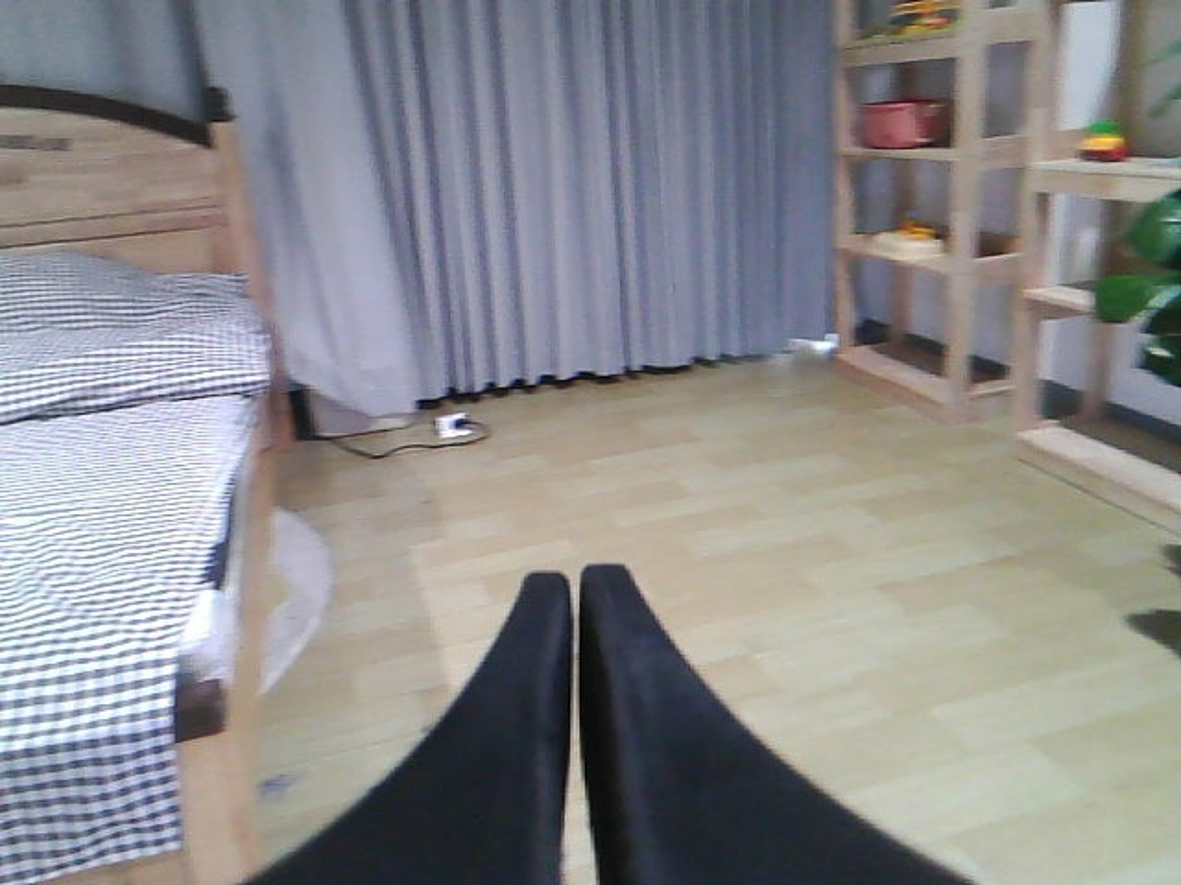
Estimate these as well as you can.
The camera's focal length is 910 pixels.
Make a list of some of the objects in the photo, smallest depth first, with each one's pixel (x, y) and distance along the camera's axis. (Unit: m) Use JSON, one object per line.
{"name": "checkered blanket", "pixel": [109, 520], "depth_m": 1.345}
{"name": "wooden shelf", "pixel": [1133, 179], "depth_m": 2.109}
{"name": "checkered blanket", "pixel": [80, 334], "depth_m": 2.125}
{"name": "colorful toy", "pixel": [1104, 142], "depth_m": 2.254}
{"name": "wooden shelf", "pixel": [1109, 472], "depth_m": 2.286}
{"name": "wooden shelf", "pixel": [1060, 301], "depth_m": 2.432}
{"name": "wooden shelf", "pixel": [999, 152], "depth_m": 2.590}
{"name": "wooden bed", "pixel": [148, 188], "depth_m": 2.652}
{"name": "gray curtain", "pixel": [144, 52], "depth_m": 2.668}
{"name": "wooden shelf", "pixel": [1002, 268], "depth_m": 2.705}
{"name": "wooden shelf", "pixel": [932, 47], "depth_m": 2.708}
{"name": "red pot", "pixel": [906, 124], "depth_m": 2.890}
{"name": "colorful toy", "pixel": [912, 240], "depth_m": 3.044}
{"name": "gray curtain", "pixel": [451, 194], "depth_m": 3.095}
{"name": "wooden shelf", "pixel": [906, 373], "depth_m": 3.129}

